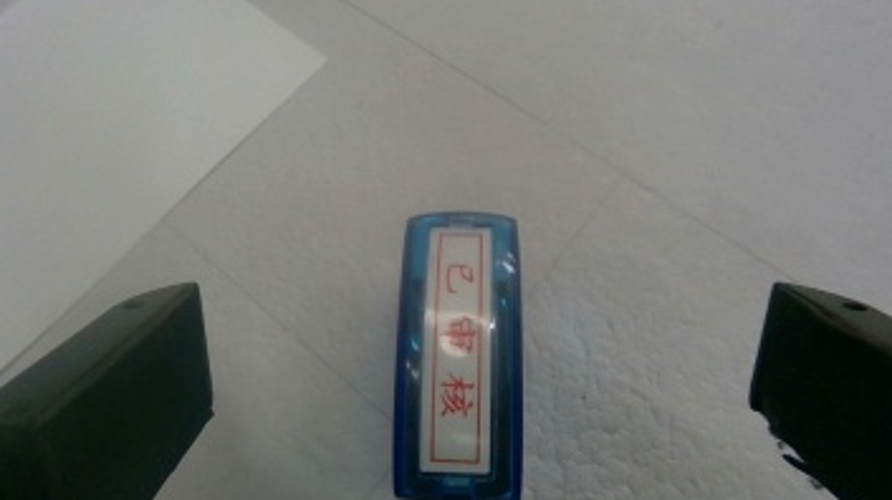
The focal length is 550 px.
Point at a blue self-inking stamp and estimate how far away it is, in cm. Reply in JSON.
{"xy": [458, 420], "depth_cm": 8.0}
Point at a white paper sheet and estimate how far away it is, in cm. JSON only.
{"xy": [92, 102], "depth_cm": 17.5}
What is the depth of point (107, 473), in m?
0.065
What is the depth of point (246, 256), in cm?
15.4
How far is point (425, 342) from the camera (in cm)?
8.3
